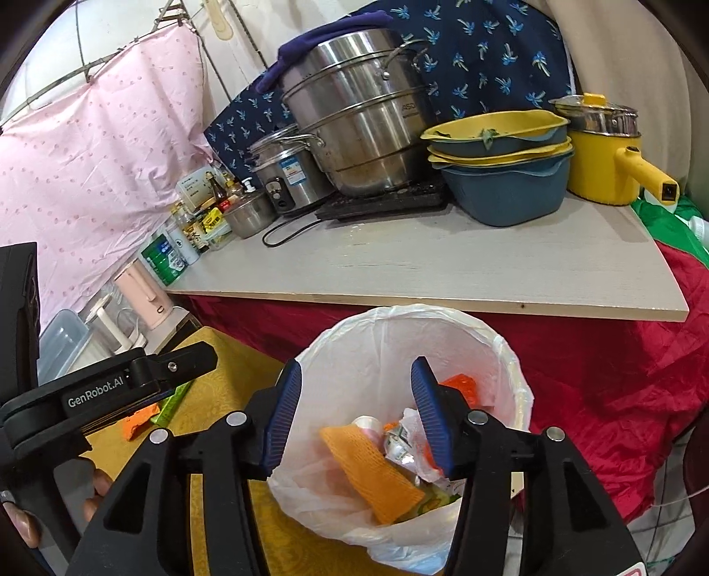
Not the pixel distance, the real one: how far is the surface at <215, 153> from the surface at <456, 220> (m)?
about 1.25 m
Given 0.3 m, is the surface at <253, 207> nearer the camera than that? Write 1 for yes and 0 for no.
0
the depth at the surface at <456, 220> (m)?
about 0.41 m
